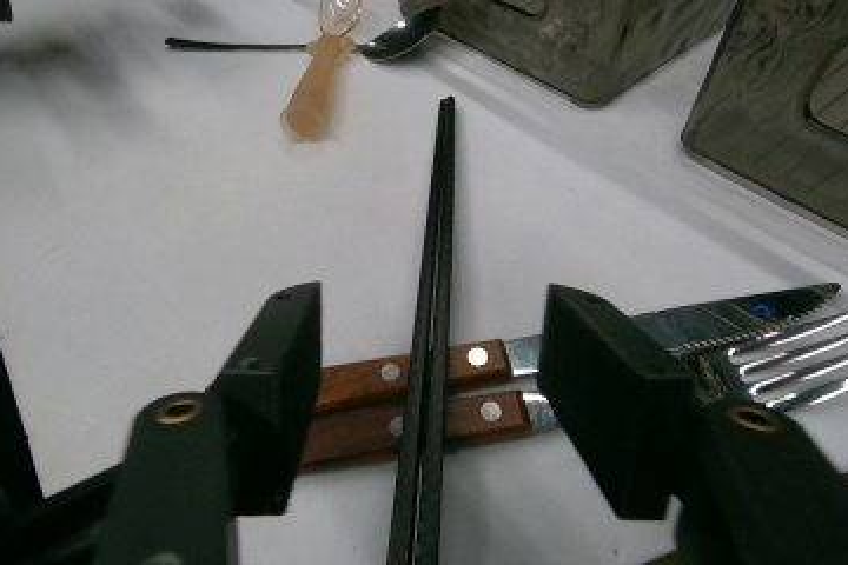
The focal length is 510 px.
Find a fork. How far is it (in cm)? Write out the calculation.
Location: (806, 363)
Edges: (783, 331), (805, 405)
Size in the image = √((805 - 783)² + (405 - 331)²) = 77 px
Actual size ≈ 2.2 cm
Depth = focal length × actual size / size in the image = 510 × 2.2 / 77 = 14.6 cm
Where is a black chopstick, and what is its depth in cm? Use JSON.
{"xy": [413, 533], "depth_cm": 11.4}
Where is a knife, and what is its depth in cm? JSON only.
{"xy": [696, 328], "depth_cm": 15.8}
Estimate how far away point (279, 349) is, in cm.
7.6
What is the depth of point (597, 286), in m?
0.177
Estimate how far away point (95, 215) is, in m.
0.239
